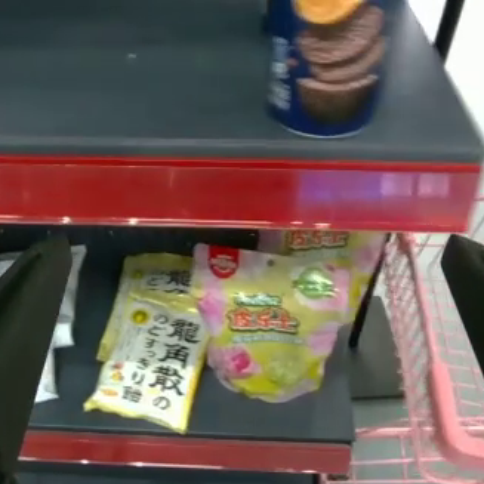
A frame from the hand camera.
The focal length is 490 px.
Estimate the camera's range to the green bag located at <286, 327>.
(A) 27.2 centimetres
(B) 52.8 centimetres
(B)
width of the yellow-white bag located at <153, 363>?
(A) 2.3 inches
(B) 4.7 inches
(B)
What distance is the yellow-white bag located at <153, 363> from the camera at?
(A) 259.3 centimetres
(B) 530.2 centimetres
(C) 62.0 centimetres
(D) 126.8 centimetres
(C)
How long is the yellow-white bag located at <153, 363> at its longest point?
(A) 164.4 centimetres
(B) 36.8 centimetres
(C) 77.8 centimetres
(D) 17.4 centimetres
(D)
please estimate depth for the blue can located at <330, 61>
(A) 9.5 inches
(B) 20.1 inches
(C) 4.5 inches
(A)
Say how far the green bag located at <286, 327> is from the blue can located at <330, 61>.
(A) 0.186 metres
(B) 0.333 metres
(B)
